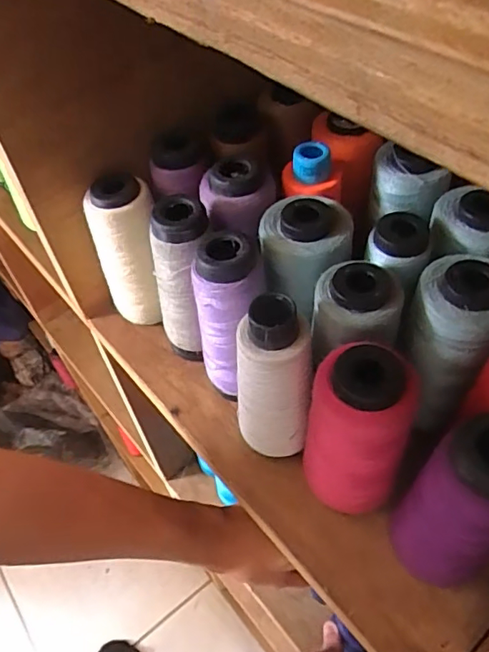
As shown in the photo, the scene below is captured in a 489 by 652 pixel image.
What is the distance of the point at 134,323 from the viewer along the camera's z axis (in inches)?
15.33

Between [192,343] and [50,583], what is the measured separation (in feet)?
3.666

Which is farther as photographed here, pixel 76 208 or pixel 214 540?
pixel 214 540

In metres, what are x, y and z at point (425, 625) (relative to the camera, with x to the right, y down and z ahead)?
(0.092, 0.152, 0.265)

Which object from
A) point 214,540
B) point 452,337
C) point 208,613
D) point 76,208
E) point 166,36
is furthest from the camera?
point 208,613

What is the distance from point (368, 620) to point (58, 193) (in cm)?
29.6

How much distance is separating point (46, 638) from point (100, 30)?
4.181ft

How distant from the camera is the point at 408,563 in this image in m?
0.269

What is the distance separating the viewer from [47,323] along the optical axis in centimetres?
82.6

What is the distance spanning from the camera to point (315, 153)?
31.1 cm

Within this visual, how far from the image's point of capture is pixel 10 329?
122.7 cm

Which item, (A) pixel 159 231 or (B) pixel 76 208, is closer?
(A) pixel 159 231

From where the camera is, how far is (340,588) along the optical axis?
0.278 meters

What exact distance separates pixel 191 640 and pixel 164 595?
110 mm

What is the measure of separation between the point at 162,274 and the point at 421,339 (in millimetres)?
152

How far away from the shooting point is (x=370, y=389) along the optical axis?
223 millimetres

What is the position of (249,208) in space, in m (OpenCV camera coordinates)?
(0.003, -0.069, 0.307)

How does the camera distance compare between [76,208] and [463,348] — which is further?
[76,208]

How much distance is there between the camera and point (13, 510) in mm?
303

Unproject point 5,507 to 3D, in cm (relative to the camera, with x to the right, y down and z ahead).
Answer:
(-13.7, 10.4, 29.9)

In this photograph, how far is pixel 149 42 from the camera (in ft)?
0.931

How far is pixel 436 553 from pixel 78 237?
27.9cm

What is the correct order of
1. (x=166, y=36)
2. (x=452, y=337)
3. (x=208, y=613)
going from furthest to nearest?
(x=208, y=613)
(x=166, y=36)
(x=452, y=337)
